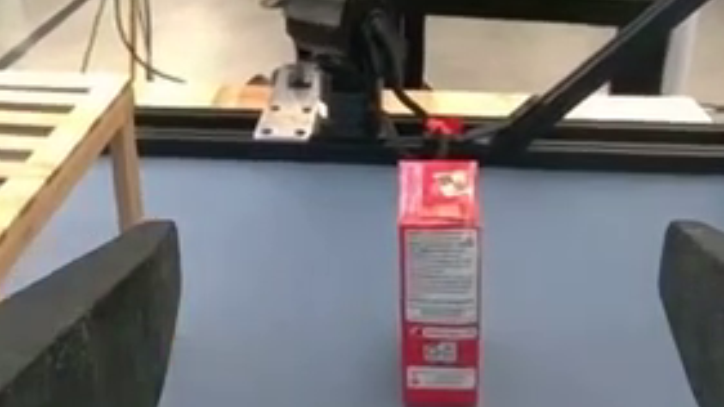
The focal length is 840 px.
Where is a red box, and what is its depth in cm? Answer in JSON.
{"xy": [439, 243], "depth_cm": 41.3}
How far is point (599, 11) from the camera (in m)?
1.056
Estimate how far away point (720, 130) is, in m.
0.755
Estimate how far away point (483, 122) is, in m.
0.777
